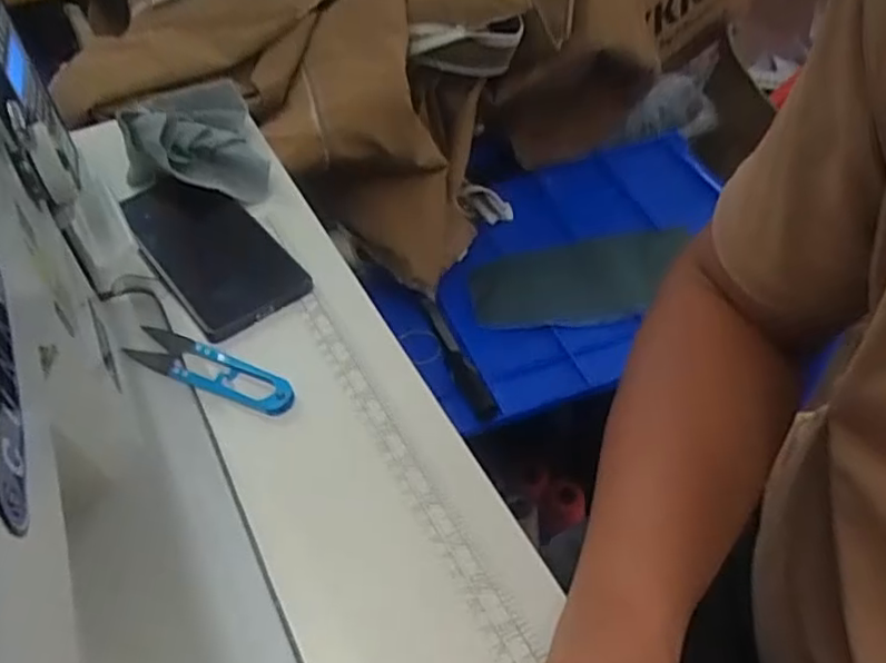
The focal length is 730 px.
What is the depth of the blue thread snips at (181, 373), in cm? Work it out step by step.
Edges: (124, 348), (285, 413)
Real size parallel to the image plane: about 10.4 cm
Size in pixels = sqrt((285 - 124)^2 + (413 - 348)^2) = 174 px
Depth = focal length * real size / size in pixels = 730 * 10.4 / 174 = 43.6 cm
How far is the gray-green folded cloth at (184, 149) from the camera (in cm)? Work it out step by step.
Edges: (127, 154), (267, 154)
Real size parallel to the image plane: about 10.7 cm
Size in pixels = 267 - 127 = 140 px
Depth = focal length * real size / size in pixels = 730 * 10.7 / 140 = 55.8 cm
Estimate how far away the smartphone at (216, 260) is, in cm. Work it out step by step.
Edges: (159, 180), (267, 317)
Real size parallel to the image plane: about 11.9 cm
Size in pixels = sqrt((267 - 159)^2 + (317 - 180)^2) = 174 px
Depth = focal length * real size / size in pixels = 730 * 11.9 / 174 = 49.9 cm
